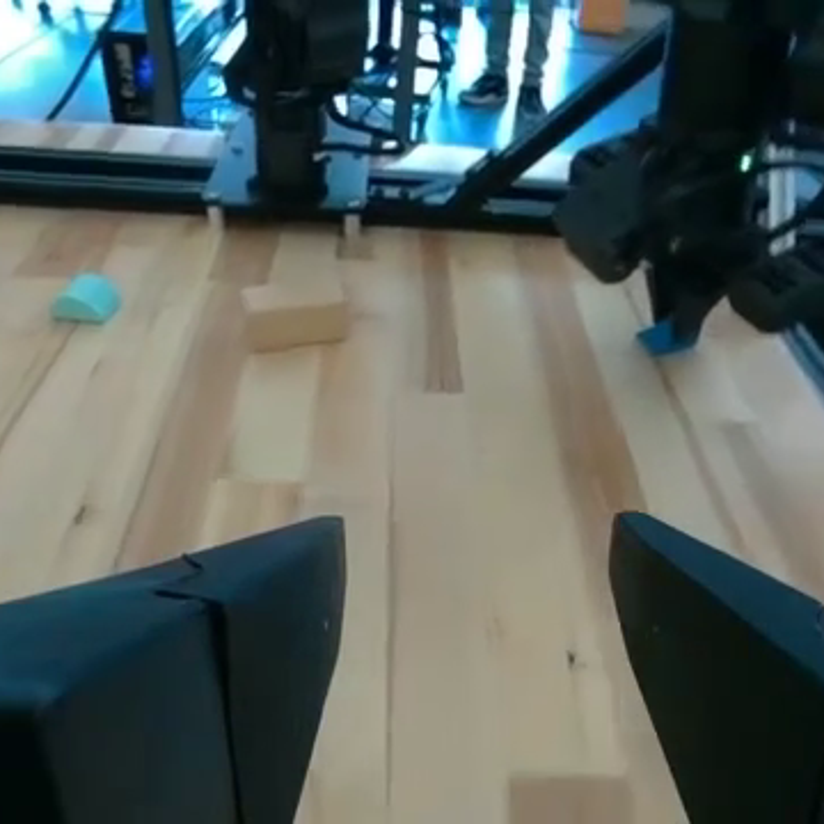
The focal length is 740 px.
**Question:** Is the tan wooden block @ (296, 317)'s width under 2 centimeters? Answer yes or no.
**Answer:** No

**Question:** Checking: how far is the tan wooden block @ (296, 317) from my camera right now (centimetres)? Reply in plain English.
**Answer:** Estimated at 46.0 centimeters.

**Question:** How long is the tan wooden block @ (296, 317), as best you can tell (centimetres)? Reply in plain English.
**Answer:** close to 6.2 centimeters

